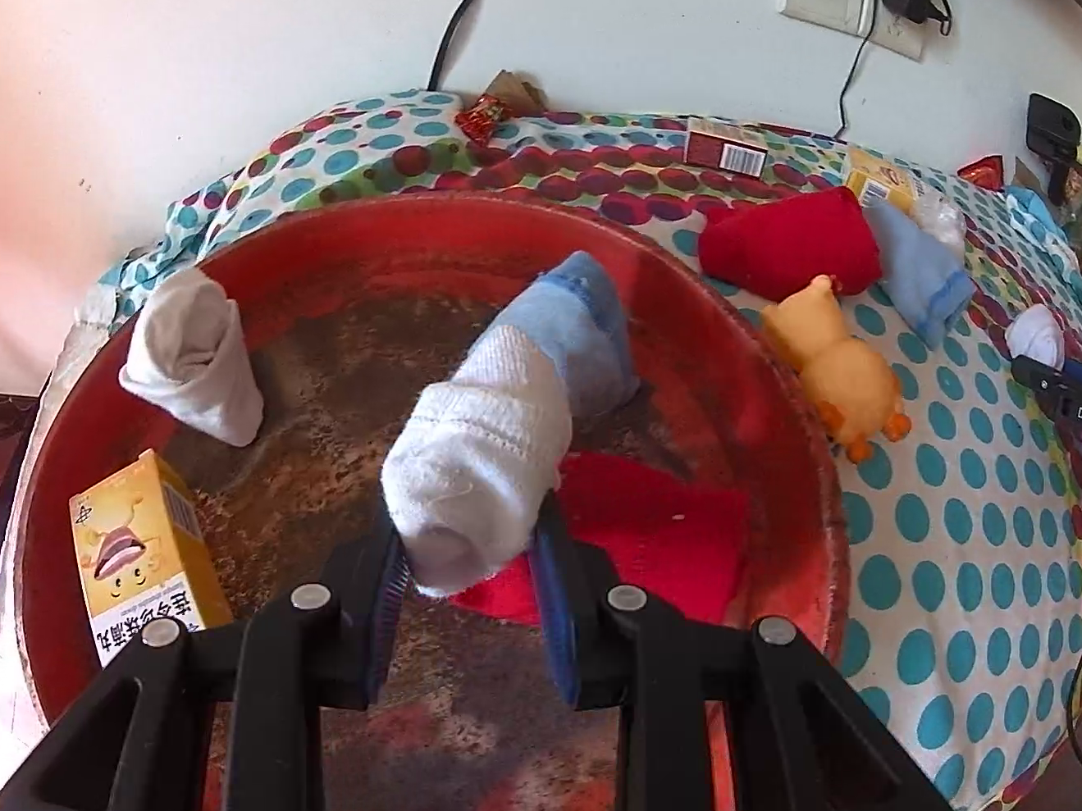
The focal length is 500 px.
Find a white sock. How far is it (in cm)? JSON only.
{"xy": [467, 475], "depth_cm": 10.3}
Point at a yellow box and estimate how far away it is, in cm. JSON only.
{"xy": [144, 560], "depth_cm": 14.6}
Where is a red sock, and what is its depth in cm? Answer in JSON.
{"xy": [673, 538], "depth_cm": 11.8}
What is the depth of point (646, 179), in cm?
31.4
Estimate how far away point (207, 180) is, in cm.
46.3
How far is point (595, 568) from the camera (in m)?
0.09
